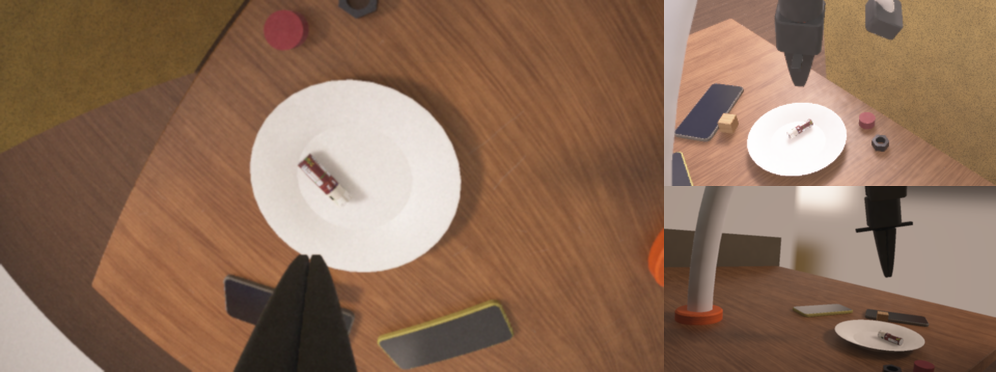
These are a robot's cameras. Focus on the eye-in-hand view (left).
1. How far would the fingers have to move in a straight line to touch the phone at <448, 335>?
approx 0.253 metres
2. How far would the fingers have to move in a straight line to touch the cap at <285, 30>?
approx 0.163 metres
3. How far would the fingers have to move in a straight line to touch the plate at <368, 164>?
approx 0.127 metres
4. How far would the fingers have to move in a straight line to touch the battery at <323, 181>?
approx 0.115 metres
